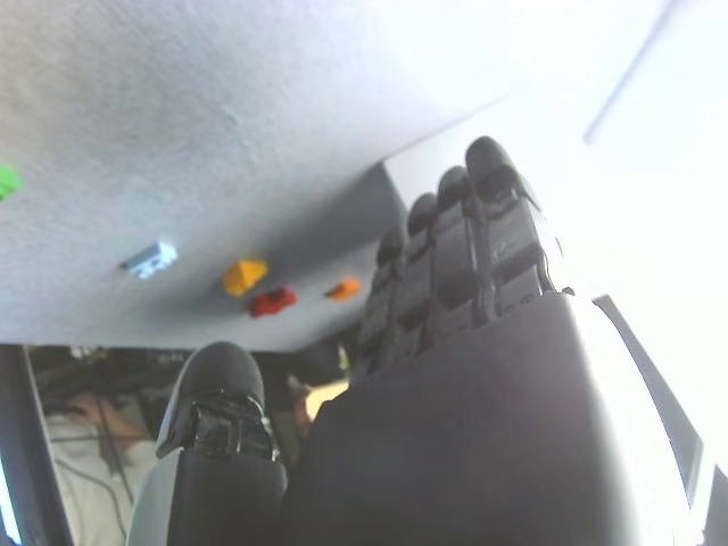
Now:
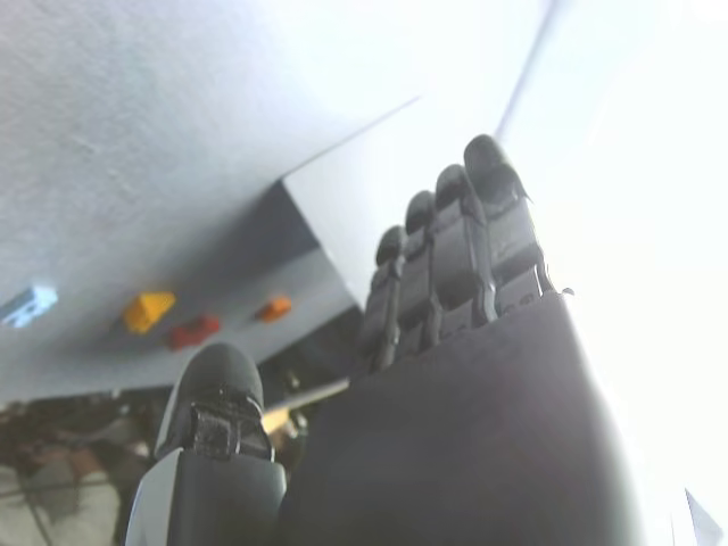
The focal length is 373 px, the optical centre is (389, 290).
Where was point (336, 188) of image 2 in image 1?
[434, 172]
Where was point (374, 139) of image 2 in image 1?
[476, 126]
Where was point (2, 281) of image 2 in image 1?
[137, 235]
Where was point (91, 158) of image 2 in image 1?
[233, 128]
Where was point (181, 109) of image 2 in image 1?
[315, 87]
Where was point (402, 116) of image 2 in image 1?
[506, 104]
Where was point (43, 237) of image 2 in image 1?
[179, 198]
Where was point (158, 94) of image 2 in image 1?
[300, 72]
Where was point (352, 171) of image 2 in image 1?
[451, 156]
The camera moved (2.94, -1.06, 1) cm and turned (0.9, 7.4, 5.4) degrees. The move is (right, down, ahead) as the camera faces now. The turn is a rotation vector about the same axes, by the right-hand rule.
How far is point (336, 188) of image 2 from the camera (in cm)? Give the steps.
Match in image 1: (434, 172)
Lens distortion: small
Corrected for the turn = (434, 172) rotated by (-0.9, -7.4, -5.4) degrees = (375, 178)
Disparity in x = 375 - 336 = 39 px
Pixels from centre = 375 - 389 = -14 px
Depth = (focal length * move right - pixels from centre * move ahead) / disparity = (373 * 2.94 - (-14) * 1) / 39 = (1096.62 - (-14)) / 39 = 1110.62 / 39 = 28.5 cm
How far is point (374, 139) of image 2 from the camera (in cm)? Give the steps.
Match in image 1: (476, 126)
Lens distortion: small
Corrected for the turn = (476, 126) rotated by (-0.9, -7.4, -5.4) degrees = (411, 131)
Disparity in x = 411 - 374 = 37 px
Pixels from centre = 411 - 389 = 22 px
Depth = (focal length * move right - pixels from centre * move ahead) / disparity = (373 * 2.94 - 22 * 1) / 37 = (1096.62 - 22) / 37 = 1074.62 / 37 = 29.0 cm
